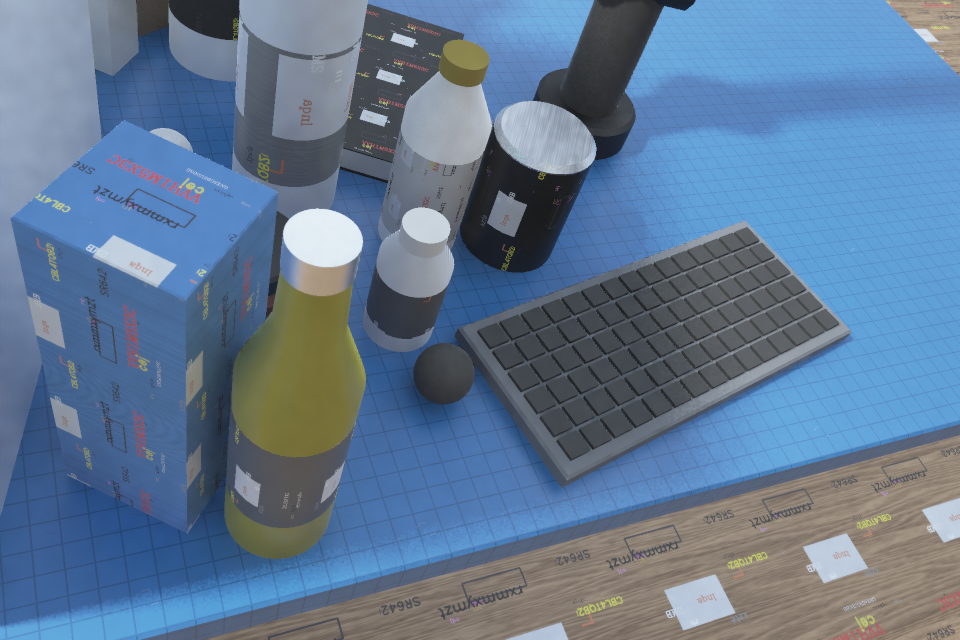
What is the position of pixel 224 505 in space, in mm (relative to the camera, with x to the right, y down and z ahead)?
(-145, 105, 505)

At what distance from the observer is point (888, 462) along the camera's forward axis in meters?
1.930

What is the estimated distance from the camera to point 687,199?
0.782 metres

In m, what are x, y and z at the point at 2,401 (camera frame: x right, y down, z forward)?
(-0.244, 0.042, 0.454)

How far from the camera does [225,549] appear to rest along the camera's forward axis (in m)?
0.490

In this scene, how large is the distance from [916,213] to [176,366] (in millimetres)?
743

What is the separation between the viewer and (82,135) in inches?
22.97

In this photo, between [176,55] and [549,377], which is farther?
[176,55]

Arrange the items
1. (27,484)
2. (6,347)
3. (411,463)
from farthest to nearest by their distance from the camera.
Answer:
1. (411,463)
2. (27,484)
3. (6,347)

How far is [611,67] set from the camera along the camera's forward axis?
2.374 ft

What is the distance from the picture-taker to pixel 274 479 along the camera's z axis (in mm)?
423

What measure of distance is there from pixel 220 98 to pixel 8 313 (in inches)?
12.49

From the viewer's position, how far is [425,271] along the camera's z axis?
1.796 ft

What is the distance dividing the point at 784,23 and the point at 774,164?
27.5cm

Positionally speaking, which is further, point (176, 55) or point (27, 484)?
point (176, 55)

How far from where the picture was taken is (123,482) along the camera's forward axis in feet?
1.548

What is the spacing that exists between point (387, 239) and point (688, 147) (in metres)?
0.386
